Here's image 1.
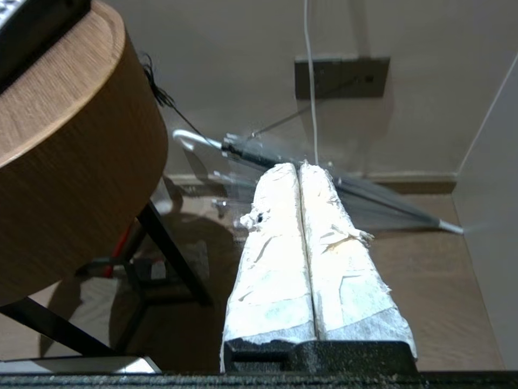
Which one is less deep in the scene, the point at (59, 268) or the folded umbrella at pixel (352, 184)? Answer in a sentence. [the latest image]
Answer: It looks like the point at (59, 268) is nearer.
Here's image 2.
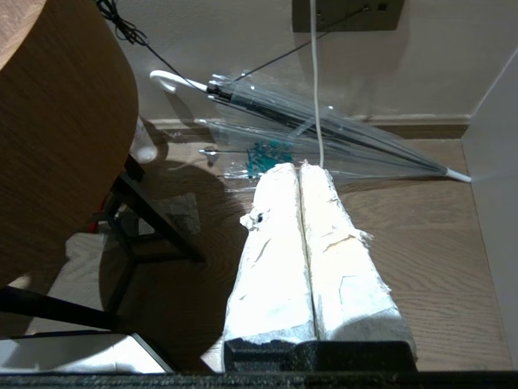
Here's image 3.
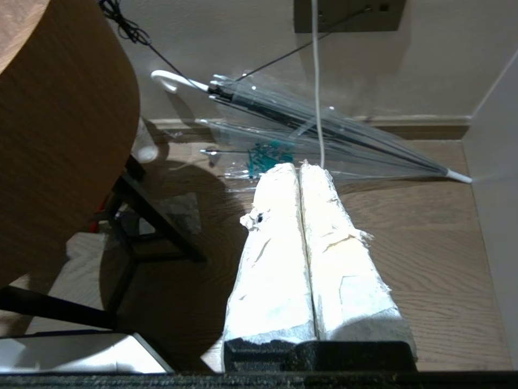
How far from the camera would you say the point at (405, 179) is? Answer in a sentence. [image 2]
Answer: That's 76.6 centimetres.
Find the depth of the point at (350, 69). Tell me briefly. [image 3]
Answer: 65.8 centimetres.
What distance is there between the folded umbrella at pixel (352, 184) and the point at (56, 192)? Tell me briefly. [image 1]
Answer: About 62.5 centimetres.
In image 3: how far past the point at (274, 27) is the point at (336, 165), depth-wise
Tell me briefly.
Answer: Around 17.7 centimetres, I think.
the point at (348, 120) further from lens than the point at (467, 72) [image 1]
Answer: yes
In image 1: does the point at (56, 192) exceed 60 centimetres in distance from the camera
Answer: no
